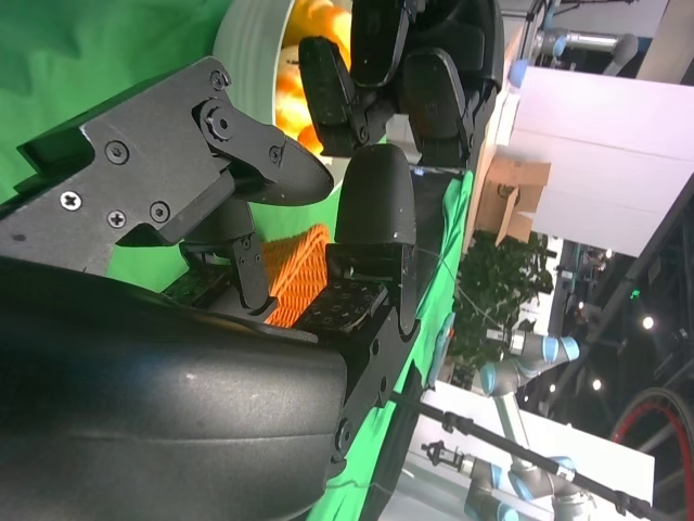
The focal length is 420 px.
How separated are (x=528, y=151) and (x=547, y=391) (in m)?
4.032

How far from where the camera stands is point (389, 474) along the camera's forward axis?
121.1cm

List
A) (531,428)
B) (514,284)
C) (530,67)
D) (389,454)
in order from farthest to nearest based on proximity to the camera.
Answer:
(514,284) > (530,67) > (531,428) > (389,454)

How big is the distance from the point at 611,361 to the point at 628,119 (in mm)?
4117

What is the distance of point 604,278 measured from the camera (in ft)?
17.146

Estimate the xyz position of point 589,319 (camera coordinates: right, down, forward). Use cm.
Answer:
(304.4, 77.3, 538.2)

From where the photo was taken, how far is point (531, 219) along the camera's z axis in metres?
2.640

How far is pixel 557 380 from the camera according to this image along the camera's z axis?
5398 mm

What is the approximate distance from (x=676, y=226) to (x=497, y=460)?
450.0cm

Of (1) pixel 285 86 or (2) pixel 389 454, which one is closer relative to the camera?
(1) pixel 285 86

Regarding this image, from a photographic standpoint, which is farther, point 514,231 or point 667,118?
point 514,231

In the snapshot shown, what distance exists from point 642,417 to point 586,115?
412.7 centimetres

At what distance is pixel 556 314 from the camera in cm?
548.9

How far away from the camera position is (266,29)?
11.02 inches

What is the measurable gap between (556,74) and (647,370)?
4229 mm

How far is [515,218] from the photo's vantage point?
8.543ft

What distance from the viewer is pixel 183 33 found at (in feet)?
1.056

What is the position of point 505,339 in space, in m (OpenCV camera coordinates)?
(0.471, 0.245, 1.293)

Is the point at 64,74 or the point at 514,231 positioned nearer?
the point at 64,74

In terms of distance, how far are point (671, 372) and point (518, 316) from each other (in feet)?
5.429

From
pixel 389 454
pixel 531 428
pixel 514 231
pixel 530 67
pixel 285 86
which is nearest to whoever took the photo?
pixel 285 86

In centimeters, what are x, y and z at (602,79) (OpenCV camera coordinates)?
(128.0, -92.0, 213.7)

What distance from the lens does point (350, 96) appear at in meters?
0.211
